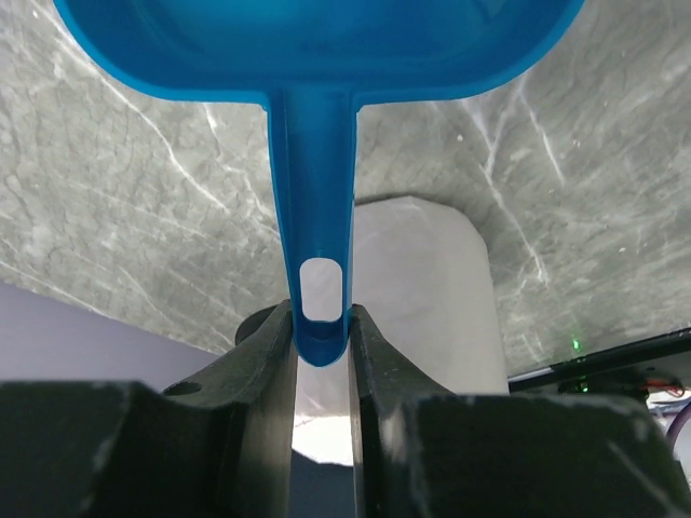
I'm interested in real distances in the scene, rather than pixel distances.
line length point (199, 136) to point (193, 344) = 27.6 cm
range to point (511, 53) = 9.9 cm
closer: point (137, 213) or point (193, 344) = point (137, 213)
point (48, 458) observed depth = 3.1 cm
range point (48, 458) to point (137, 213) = 25.5 cm
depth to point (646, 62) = 15.2 cm
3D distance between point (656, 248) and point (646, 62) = 12.2 cm
